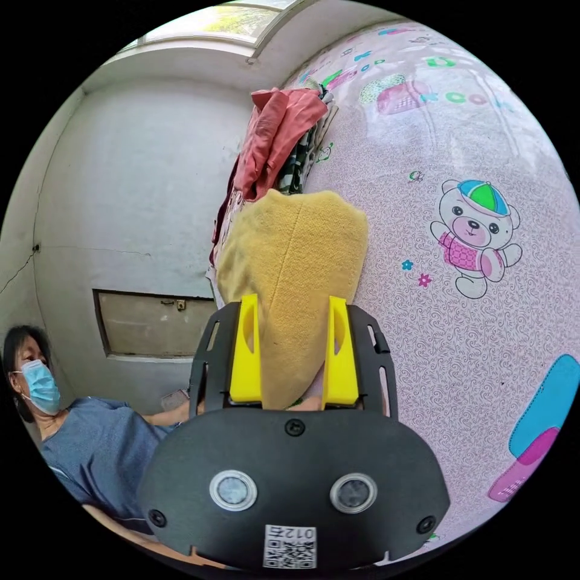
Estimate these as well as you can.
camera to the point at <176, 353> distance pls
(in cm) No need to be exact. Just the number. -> 236
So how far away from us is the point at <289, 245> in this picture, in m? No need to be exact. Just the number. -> 0.22
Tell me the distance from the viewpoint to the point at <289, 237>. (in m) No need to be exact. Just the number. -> 0.21
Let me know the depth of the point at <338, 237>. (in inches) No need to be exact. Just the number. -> 9
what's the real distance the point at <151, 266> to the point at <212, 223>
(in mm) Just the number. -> 973
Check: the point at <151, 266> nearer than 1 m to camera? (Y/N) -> N.
